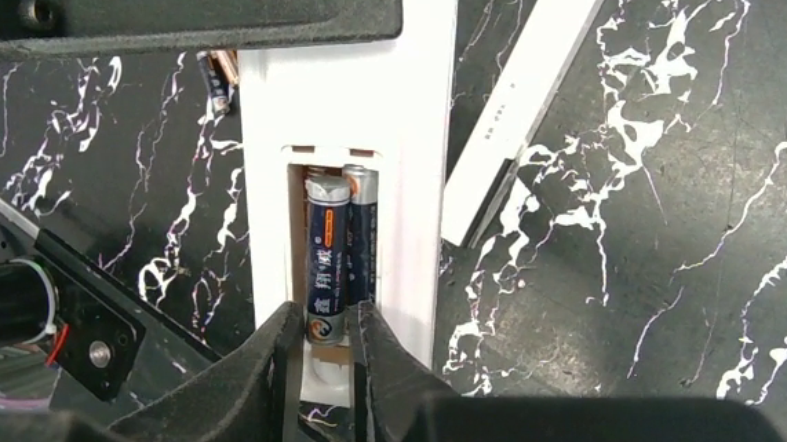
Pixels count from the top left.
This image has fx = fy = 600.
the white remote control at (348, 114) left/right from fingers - 0.7 cm to the right
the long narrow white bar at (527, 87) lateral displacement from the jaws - 9.4 cm to the right
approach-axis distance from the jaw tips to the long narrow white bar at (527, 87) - 16.2 cm
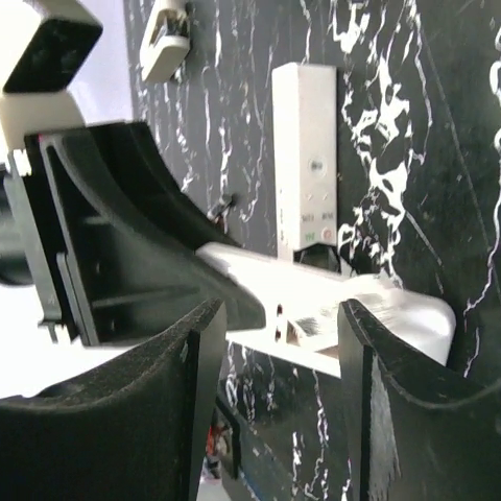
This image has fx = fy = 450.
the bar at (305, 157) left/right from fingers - 1.1 cm to the right
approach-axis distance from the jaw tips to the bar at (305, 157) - 11.7 cm
